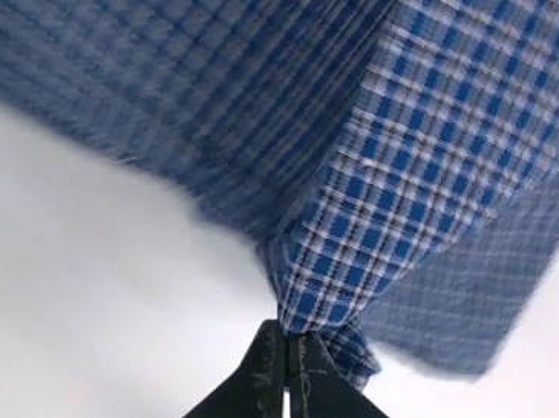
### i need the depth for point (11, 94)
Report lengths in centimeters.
20.2 cm.

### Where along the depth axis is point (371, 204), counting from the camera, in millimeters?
163 mm.

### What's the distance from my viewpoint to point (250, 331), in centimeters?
25.7 cm.

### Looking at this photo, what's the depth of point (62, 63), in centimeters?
19.8 cm.

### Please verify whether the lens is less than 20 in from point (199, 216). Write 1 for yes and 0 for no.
1

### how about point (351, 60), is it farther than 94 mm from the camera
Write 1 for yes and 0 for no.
1

